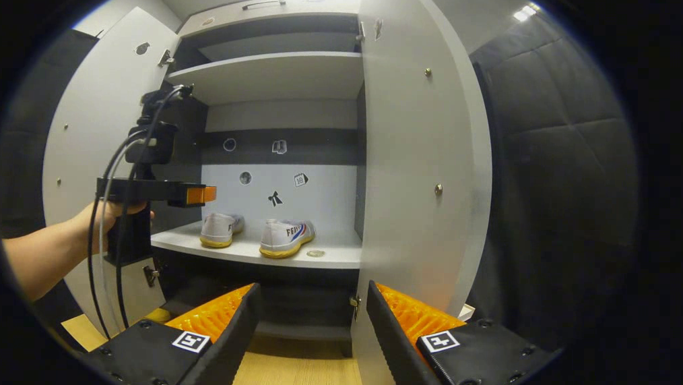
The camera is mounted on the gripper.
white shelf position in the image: (x=243, y=251)
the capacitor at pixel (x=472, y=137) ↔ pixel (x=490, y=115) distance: no capacitor in this image
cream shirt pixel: no cream shirt visible
